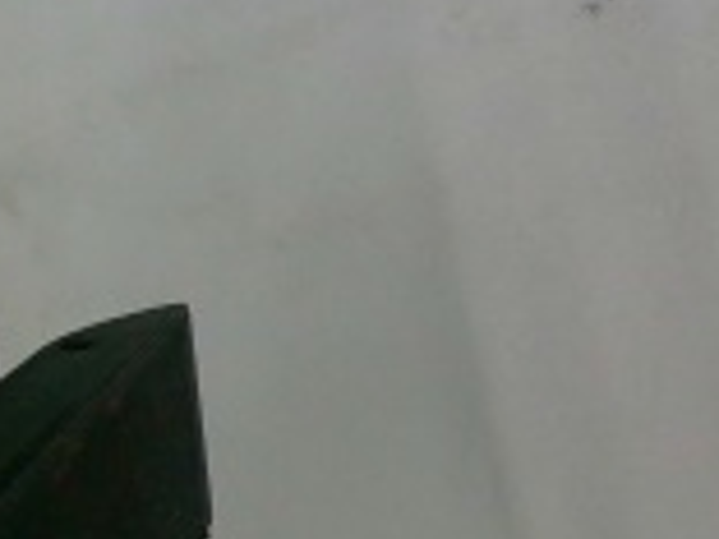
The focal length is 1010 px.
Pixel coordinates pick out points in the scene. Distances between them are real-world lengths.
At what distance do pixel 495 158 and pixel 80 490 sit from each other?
113 millimetres

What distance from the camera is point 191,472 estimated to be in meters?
0.101

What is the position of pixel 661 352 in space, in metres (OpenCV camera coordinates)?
(0.053, 0.014, 0.169)

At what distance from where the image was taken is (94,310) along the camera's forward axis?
19.4 centimetres

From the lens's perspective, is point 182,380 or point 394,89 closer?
point 182,380

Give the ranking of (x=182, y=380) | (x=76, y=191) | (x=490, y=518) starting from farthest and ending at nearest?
(x=76, y=191) → (x=490, y=518) → (x=182, y=380)

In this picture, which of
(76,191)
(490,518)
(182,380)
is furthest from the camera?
(76,191)

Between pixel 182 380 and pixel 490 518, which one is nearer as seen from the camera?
pixel 182 380

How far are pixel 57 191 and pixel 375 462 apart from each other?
7.7cm

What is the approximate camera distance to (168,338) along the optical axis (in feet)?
0.312

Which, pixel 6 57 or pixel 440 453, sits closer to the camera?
pixel 440 453

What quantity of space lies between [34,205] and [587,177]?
0.331 feet

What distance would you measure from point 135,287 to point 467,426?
65mm

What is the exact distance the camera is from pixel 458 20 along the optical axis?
180 millimetres

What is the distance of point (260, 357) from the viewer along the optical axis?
186mm

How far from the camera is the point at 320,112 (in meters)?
0.185

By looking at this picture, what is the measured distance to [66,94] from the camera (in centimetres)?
19.7

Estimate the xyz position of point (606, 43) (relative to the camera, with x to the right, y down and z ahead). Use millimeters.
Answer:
(44, -40, 173)

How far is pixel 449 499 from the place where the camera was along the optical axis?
176 millimetres

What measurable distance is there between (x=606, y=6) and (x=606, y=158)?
2.7 centimetres

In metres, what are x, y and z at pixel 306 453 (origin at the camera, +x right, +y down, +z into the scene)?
(-0.009, 0.033, 0.183)

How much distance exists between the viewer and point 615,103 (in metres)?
0.172
